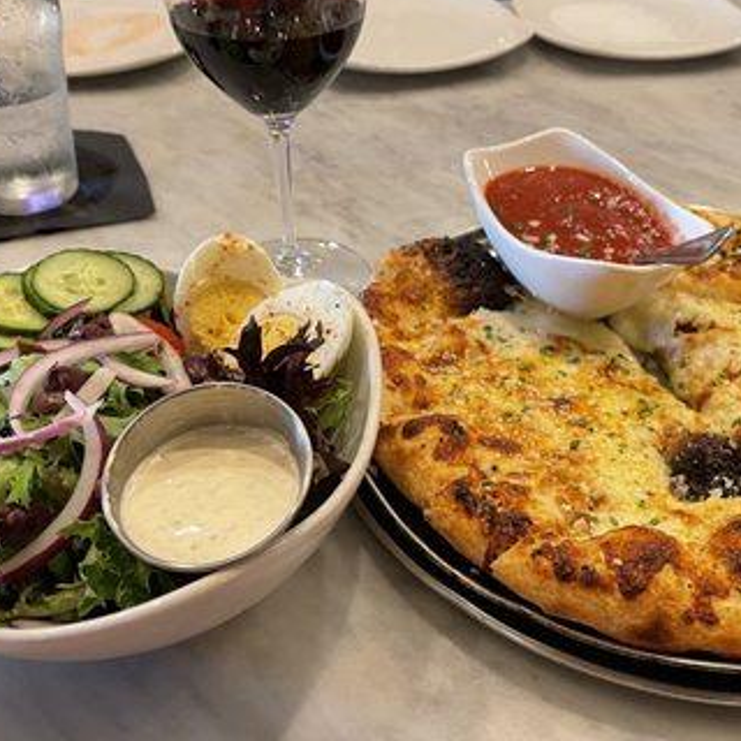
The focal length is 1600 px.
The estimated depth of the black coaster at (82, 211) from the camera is 0.79 m.
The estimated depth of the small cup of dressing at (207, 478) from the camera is 0.52 m.
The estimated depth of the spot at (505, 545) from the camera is 0.53 m.
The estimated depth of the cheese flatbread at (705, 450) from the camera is 0.58 m.
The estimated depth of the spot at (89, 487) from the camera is 0.52 m.
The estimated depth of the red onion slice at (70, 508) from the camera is 0.51 m.
